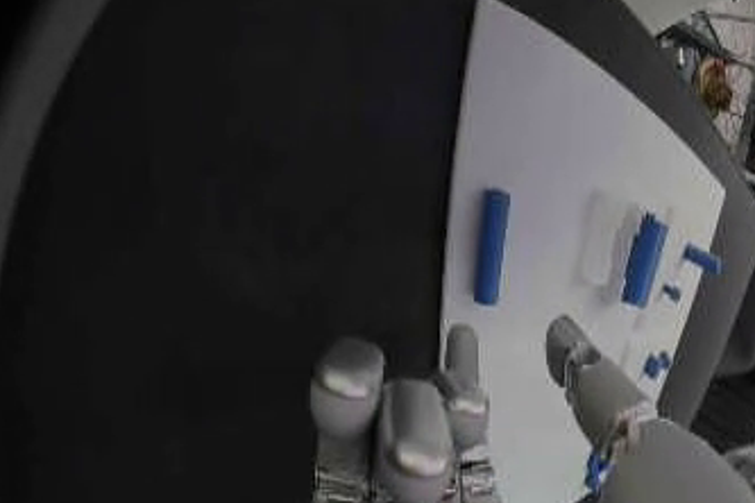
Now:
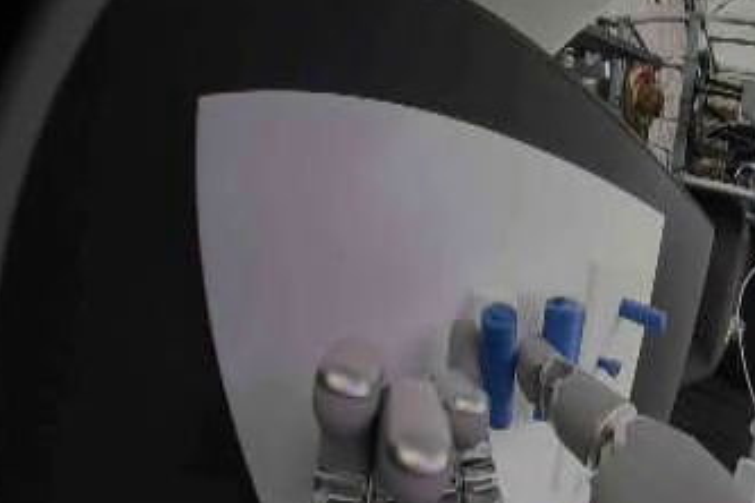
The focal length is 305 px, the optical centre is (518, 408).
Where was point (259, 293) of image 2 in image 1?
[490, 126]
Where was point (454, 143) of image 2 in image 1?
[604, 87]
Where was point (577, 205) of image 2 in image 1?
[666, 156]
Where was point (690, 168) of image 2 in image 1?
[750, 166]
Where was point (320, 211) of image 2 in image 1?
[532, 95]
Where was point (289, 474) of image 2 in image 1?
[469, 260]
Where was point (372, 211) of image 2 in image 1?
[557, 109]
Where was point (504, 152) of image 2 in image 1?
[629, 103]
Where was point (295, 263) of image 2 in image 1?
[513, 119]
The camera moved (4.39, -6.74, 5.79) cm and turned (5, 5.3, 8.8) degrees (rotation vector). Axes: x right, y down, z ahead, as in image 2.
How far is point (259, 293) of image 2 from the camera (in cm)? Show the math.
In image 1: (490, 126)
Lens distortion: too large to triangulate
Estimated depth ≈ 7.8 cm
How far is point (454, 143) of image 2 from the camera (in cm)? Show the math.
In image 1: (604, 87)
Lens distortion: too large to triangulate
Estimated depth ≈ 11.3 cm
